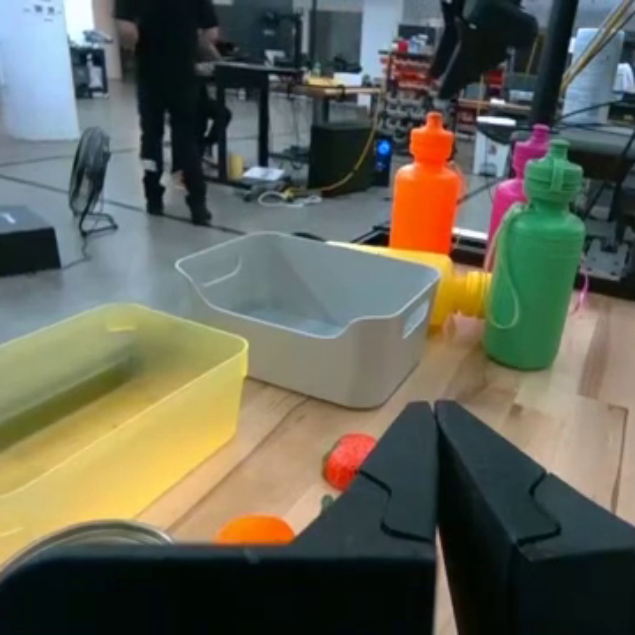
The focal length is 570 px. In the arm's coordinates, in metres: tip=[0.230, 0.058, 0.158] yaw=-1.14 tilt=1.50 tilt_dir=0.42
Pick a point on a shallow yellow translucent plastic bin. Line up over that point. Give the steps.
Shallow yellow translucent plastic bin: at (34, 440)
Spot straight below the gripper: below the image
Gap right in the image ≈ -0.220 m
Gap up in the image ≈ 0.208 m
Image right, in the arm's axes = (cos(yaw), sin(yaw)) = (cos(-1.14), sin(-1.14)) = (0.418, -0.909)
Image up, in the arm's axes = (-sin(yaw), cos(yaw)) = (0.909, 0.418)
Move = gap right × image right + gap up × image up = -0.220 × (0.418, -0.909) + 0.208 × (0.909, 0.418) = (0.097, 0.287) m
New position = tip + move = (0.230, 0.058) + (0.097, 0.287) = (0.327, 0.345) m
Length of the move = √(0.097² + 0.287²) = 0.303 m
Lined up before the move (within 0.02 m)? 0.303 ≥ 0.02, so no
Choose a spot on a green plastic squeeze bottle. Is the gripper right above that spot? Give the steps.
Green plastic squeeze bottle: at (540, 240)
Spot straight below the gripper: below the image
Gap right in the image ≈ 0.124 m
Gap up in the image ≈ 0.362 m
Image right, in the arm's axes = (cos(yaw), sin(yaw)) = (cos(-1.14), sin(-1.14)) = (0.418, -0.909)
Image up, in the arm's axes = (-sin(yaw), cos(yaw)) = (0.909, 0.418)
Move = gap right × image right + gap up × image up = 0.124 × (0.418, -0.909) + 0.362 × (0.909, 0.418) = (0.381, 0.039) m
New position = tip + move = (0.230, 0.058) + (0.381, 0.039) = (0.611, 0.097) m
Length of the move = √(0.381² + 0.039²) = 0.383 m
Lined up (within 0.02 m)? 0.383 ≥ 0.02, so no
